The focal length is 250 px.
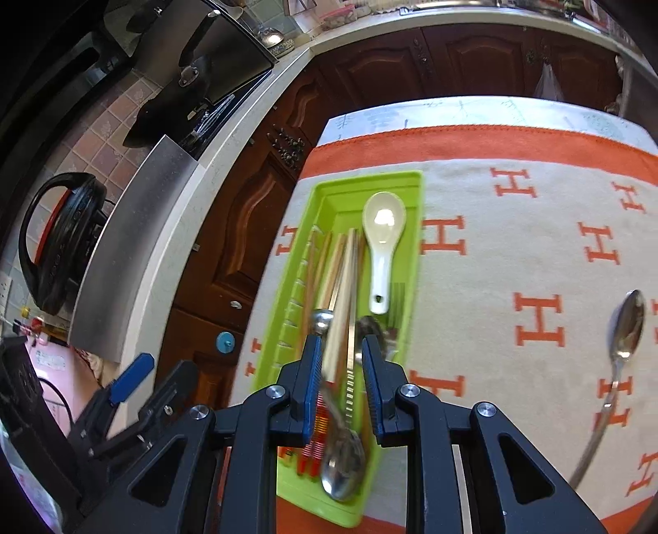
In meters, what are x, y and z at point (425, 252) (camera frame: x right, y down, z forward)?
(0.080, -0.028, 0.227)

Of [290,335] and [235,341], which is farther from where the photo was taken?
[235,341]

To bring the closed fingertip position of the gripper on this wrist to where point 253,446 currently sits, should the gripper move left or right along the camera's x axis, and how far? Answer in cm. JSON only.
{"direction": "left", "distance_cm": 2.4}

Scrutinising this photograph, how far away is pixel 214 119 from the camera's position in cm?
48.7

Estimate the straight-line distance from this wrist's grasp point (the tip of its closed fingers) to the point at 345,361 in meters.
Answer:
0.09

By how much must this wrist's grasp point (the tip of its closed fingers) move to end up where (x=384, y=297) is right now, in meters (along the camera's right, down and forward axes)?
(0.035, -0.024, 0.076)

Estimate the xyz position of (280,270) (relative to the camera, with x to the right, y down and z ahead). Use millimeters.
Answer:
(-72, -15, 298)

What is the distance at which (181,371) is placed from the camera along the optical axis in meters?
0.13

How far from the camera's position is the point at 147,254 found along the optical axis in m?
0.29

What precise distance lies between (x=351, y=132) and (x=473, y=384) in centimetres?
39.3

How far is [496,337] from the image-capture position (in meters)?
0.17

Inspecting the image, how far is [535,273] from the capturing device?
172 millimetres

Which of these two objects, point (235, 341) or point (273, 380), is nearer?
point (273, 380)

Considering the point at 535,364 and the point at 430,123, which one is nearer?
the point at 535,364

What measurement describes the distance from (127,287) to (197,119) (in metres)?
0.52

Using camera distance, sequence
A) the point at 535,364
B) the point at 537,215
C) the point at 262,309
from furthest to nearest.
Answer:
1. the point at 262,309
2. the point at 537,215
3. the point at 535,364

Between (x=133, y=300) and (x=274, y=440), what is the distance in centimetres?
34.4

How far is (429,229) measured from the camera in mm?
235

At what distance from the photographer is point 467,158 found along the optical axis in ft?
0.81

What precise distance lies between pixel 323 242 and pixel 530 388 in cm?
24.6

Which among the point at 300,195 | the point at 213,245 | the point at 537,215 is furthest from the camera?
the point at 213,245

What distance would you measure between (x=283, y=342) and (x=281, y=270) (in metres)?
0.10

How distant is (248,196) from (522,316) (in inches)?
18.19

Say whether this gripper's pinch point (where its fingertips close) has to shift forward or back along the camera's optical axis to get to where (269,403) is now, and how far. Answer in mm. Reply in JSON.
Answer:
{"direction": "back", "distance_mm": 58}

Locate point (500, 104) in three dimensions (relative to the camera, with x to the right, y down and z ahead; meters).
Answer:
(0.252, -0.281, 0.262)

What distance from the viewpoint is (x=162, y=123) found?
41.3cm

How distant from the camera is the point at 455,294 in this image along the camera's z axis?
20.0 centimetres
